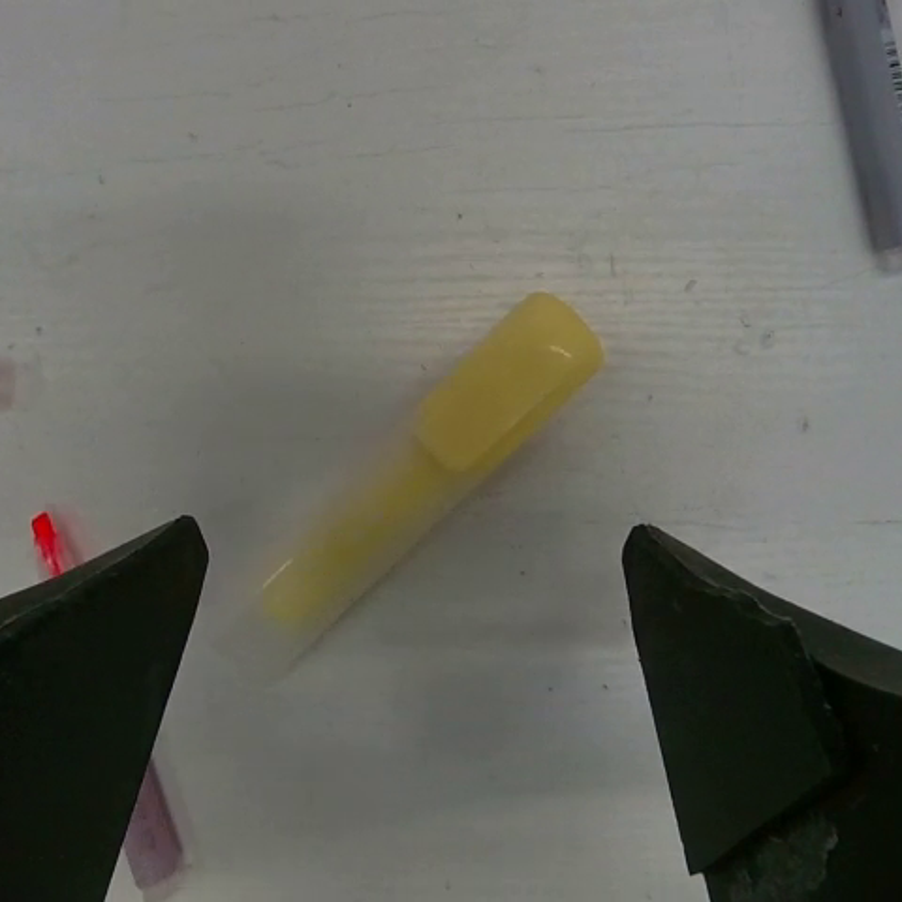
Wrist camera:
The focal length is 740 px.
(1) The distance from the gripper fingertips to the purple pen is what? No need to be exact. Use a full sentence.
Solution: Right now, the purple pen is 12 centimetres from the gripper tips.
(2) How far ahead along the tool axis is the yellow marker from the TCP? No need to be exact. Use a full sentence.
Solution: Looking down the gripper's axis, the fingertips are behind the yellow marker by 3 centimetres.
